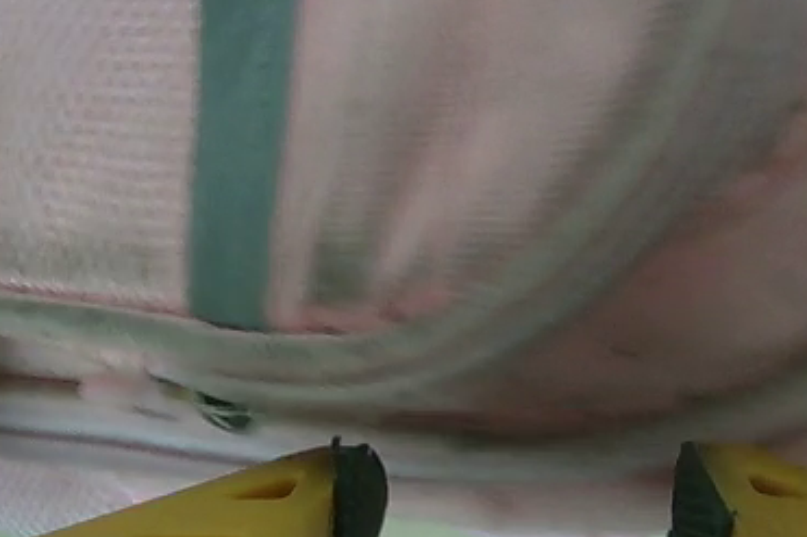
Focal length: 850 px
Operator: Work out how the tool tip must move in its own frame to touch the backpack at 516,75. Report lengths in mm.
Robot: 2 mm left, 45 mm up, 13 mm forward
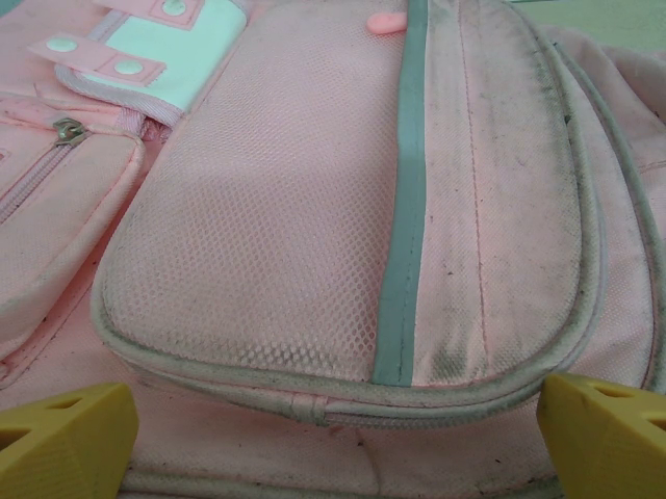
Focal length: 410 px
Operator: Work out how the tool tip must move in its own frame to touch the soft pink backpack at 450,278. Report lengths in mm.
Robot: 31 mm right, 14 mm up, 31 mm forward
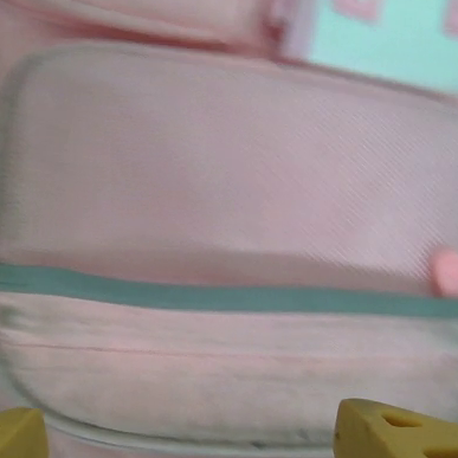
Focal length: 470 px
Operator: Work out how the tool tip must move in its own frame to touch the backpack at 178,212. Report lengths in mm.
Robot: 5 mm left, 8 mm up, 102 mm forward
